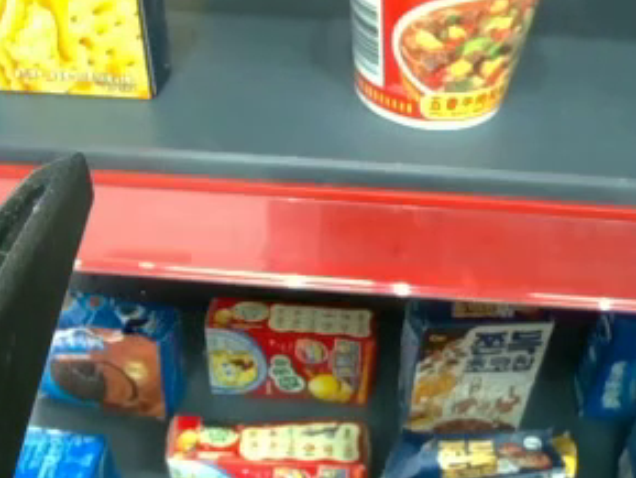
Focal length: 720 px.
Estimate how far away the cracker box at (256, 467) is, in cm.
54.2
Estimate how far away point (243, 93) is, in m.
0.306
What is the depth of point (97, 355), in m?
0.613
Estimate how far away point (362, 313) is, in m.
0.616
